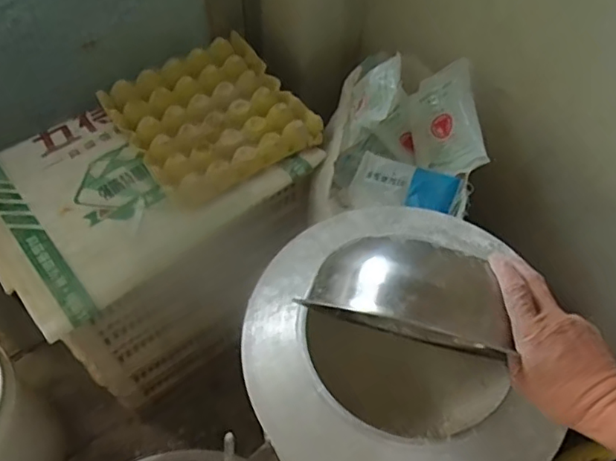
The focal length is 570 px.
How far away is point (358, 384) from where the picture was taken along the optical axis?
2.498 feet

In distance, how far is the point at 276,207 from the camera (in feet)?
3.229

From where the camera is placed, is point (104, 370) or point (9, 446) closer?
point (104, 370)

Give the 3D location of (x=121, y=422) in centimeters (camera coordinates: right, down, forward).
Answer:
(-43.6, 45.0, 132.2)

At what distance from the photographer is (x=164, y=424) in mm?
1261

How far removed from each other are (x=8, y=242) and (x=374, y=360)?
0.579 metres

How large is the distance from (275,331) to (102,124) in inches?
22.99

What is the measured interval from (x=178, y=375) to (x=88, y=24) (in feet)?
2.263

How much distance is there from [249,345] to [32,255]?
431 millimetres

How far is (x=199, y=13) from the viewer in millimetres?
1031

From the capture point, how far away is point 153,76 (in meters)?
1.010

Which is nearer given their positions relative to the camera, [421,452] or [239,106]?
[421,452]

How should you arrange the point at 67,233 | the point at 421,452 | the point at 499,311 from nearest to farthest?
the point at 499,311, the point at 421,452, the point at 67,233

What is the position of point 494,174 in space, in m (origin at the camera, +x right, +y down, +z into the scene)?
(0.344, -0.104, 1.043)

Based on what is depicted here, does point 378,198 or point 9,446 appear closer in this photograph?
point 378,198

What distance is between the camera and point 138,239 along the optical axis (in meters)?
0.859

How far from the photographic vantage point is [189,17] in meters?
1.030

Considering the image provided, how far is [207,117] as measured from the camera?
96.9cm

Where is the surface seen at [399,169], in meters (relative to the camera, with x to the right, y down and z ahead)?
(0.148, -0.097, 0.909)

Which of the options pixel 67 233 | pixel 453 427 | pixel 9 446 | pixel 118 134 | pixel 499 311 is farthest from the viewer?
pixel 9 446

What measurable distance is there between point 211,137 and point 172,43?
23.7 centimetres

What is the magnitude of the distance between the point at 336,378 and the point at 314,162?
0.376 meters

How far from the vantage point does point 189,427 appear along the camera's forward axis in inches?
49.41
